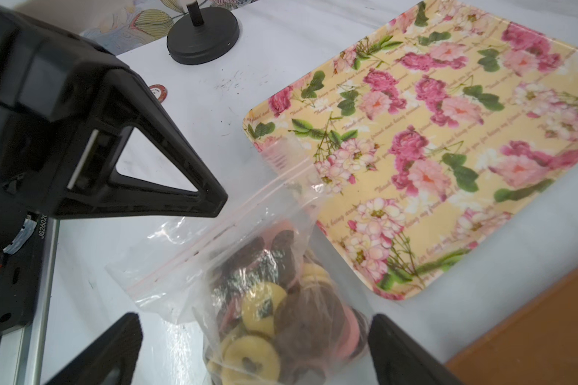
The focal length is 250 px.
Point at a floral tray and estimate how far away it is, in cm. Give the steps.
Location: (456, 111)
Endpoints: (376, 31), (518, 211)
Apparent size = √((518 - 376)² + (211 - 31)²) = 229 px
True size ≈ 22.6 cm
Distance from the camera = focal length · true size / apparent size = 250 · 22.6 / 229 = 24.7 cm
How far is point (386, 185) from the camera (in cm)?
21.5
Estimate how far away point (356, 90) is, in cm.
27.2
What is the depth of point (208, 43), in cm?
34.5
